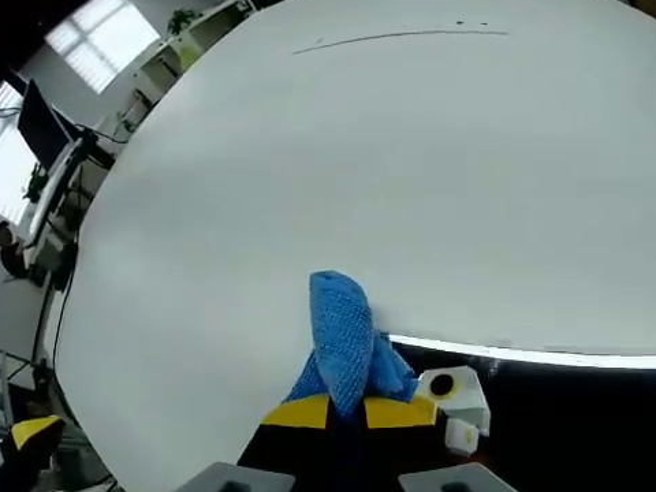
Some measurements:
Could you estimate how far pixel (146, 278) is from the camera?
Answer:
approximately 24.6 centimeters
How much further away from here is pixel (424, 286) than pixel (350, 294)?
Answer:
approximately 2.9 centimeters
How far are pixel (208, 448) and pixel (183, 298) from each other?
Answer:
approximately 12.0 centimeters
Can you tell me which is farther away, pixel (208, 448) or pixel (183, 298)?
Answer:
pixel (183, 298)
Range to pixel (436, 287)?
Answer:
approximately 14.3 centimeters
